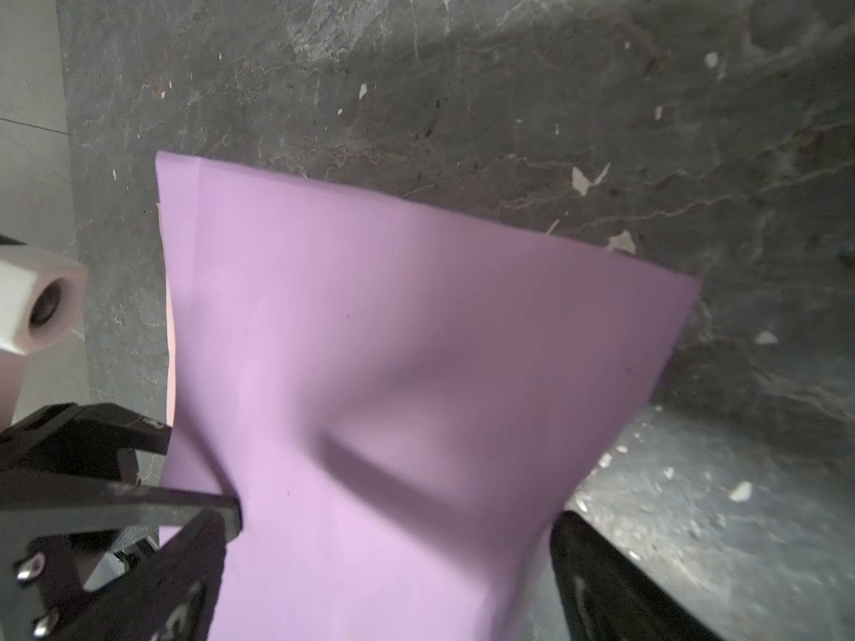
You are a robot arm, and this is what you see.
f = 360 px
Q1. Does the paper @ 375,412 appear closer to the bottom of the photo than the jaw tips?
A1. no

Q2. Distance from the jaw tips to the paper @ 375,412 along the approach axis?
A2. 0.012 m

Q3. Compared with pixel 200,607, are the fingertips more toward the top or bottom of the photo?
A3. top

